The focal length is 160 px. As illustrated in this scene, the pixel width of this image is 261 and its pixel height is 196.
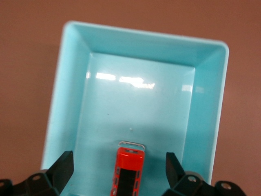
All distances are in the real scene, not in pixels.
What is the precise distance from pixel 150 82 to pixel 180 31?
0.123 m

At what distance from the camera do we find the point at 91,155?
1.055 feet

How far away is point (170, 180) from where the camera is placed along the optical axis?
13.3 cm

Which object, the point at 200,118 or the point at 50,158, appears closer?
the point at 50,158

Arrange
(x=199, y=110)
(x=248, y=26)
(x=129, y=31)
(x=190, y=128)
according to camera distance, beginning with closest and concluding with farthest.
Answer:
(x=129, y=31)
(x=199, y=110)
(x=190, y=128)
(x=248, y=26)

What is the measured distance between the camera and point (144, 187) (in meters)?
0.315

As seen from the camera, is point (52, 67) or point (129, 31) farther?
point (52, 67)

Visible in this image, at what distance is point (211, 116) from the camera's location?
0.238 metres

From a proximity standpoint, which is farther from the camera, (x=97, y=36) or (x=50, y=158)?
(x=97, y=36)

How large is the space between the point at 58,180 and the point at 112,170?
0.709 ft

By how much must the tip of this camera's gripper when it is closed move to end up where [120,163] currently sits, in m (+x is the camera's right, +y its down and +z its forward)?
(-0.009, 0.050, 0.103)

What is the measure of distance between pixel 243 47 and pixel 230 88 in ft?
0.297

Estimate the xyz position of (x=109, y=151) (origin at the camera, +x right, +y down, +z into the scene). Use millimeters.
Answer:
(-45, 107, 320)

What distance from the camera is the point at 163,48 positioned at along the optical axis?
26.5 cm

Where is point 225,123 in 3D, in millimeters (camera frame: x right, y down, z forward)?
(191, 50, 318)

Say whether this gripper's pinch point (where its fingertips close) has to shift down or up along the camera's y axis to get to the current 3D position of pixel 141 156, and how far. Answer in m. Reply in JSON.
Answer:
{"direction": "down", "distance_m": 0.039}

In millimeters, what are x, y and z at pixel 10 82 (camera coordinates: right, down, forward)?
(-257, -34, 332)

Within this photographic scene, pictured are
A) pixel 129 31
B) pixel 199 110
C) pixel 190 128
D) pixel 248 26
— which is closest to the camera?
pixel 129 31

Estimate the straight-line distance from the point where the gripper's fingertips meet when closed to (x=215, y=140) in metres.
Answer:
0.142

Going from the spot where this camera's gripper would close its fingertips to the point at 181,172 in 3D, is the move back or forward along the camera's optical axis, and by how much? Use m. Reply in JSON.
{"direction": "back", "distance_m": 0.049}

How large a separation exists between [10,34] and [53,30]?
9.2 cm

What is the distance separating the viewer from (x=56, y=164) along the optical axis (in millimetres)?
123

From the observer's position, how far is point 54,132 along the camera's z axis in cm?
23.9

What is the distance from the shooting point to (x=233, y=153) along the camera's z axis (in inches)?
12.42

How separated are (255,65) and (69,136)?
39.6cm

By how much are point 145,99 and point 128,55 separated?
0.096 m

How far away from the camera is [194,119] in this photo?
0.292 m
